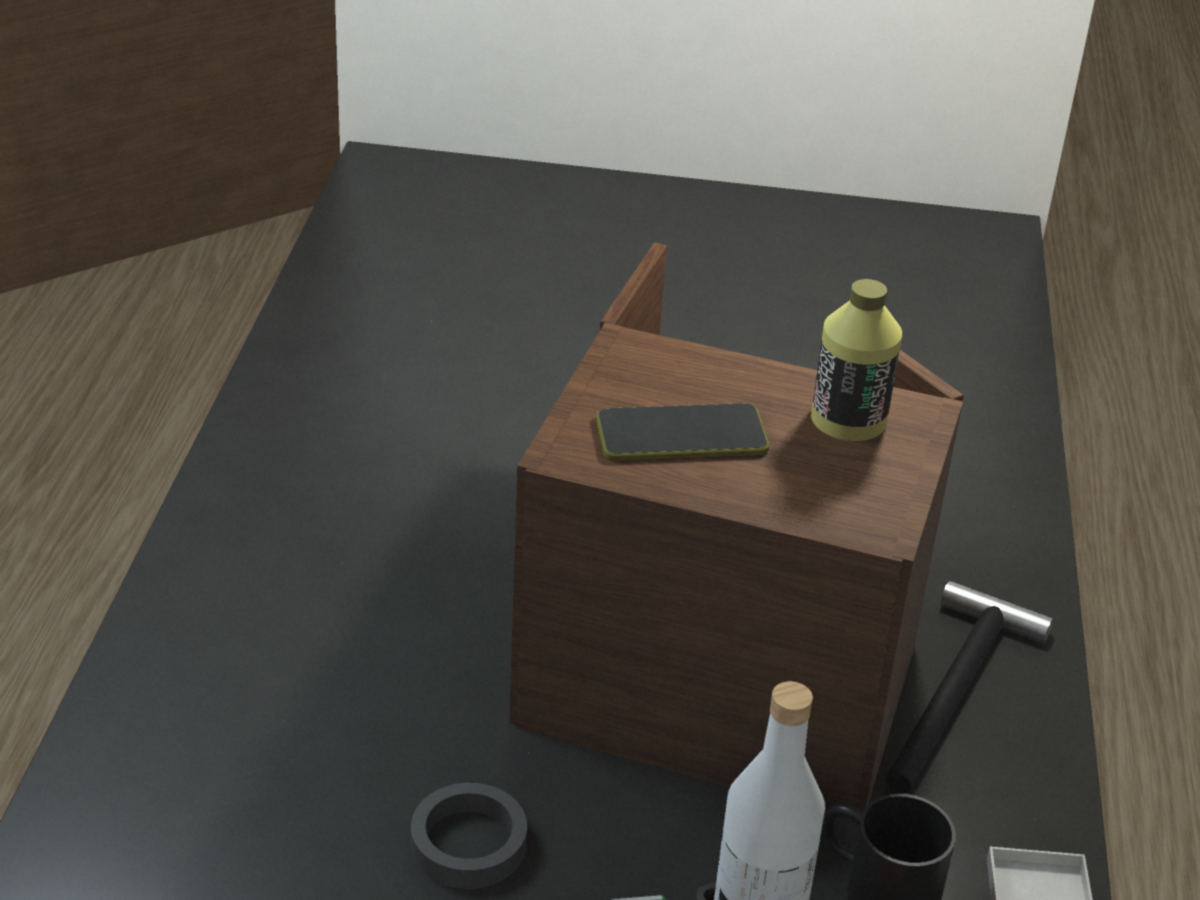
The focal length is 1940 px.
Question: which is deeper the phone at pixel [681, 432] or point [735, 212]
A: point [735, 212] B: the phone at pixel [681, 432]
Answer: A: point [735, 212]

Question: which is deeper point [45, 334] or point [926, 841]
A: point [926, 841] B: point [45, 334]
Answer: B: point [45, 334]

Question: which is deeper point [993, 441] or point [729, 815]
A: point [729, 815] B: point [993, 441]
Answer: B: point [993, 441]

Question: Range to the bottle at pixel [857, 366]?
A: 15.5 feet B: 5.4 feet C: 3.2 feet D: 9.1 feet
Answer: B: 5.4 feet

